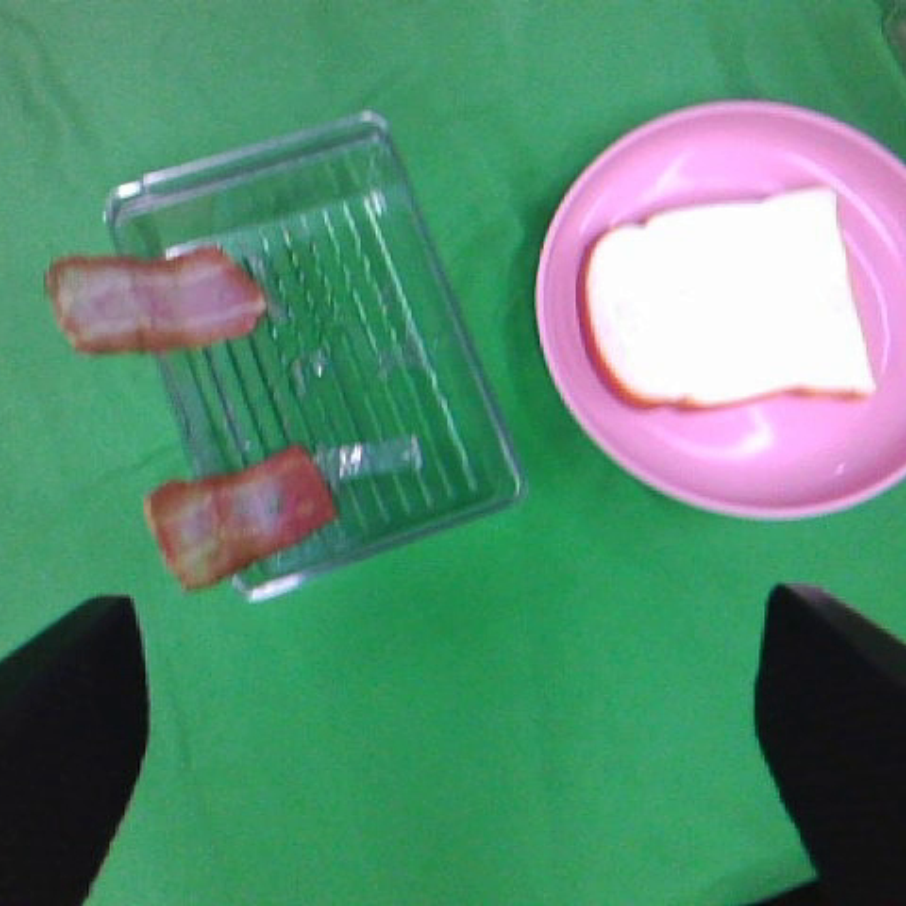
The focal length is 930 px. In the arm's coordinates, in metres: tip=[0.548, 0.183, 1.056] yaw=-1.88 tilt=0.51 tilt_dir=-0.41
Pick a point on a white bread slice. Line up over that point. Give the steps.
White bread slice: at (720, 302)
Where the gripper would land: (397, 575)
Gap right in the picture ≈ 0.151 m
Gap up in the picture ≈ 0.130 m
Picture right, in the arm's axes = (cos(yaw), sin(yaw)) = (cos(-1.88), sin(-1.88)) = (-0.304, -0.953)
Picture up, in the arm's axes = (-sin(yaw), cos(yaw)) = (0.953, -0.304)
Move = gap right × picture right + gap up × picture up = 0.151 × (-0.304, -0.953) + 0.130 × (0.953, -0.304) = (0.078, -0.183) m
Goal = tip + move = (0.548, 0.183) + (0.078, -0.183) = (0.626, 0.000) m
Length of the move = √(0.078² + (-0.183)²) = 0.199 m
Lined up before the move (within 0.02 m)? 0.199 ≥ 0.02, so no
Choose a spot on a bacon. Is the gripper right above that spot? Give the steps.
Bacon: at (119, 302)
Where the gripper would land: (397, 575)
Gap right in the picture ≈ -0.117 m
Gap up in the picture ≈ 0.111 m
Picture right, in the arm's axes = (cos(yaw), sin(yaw)) = (cos(-1.88), sin(-1.88)) = (-0.304, -0.953)
Picture up, in the arm's axes = (-sin(yaw), cos(yaw)) = (0.953, -0.304)
Move = gap right × picture right + gap up × picture up = -0.117 × (-0.304, -0.953) + 0.111 × (0.953, -0.304) = (0.141, 0.078) m
Goal = tip + move = (0.548, 0.183) + (0.141, 0.078) = (0.689, 0.261) m
Length of the move = √(0.141² + 0.078²) = 0.161 m
Lined up (within 0.02 m)? 0.161 ≥ 0.02, so no
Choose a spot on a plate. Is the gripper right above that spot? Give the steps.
Plate: at (778, 457)
Where the gripper would land: (397, 575)
Gap right in the picture ≈ 0.184 m
Gap up in the picture ≈ 0.058 m
Picture right, in the arm's axes = (cos(yaw), sin(yaw)) = (cos(-1.88), sin(-1.88)) = (-0.304, -0.953)
Picture up, in the arm's axes = (-sin(yaw), cos(yaw)) = (0.953, -0.304)
Move = gap right × picture right + gap up × picture up = 0.184 × (-0.304, -0.953) + 0.058 × (0.953, -0.304) = (-0.001, -0.193) m
Goal = tip + move = (0.548, 0.183) + (-0.001, -0.193) = (0.547, -0.010) m
Length of the move = √((-0.001)² + (-0.193)²) = 0.193 m
Lined up (within 0.02 m)? 0.193 ≥ 0.02, so no
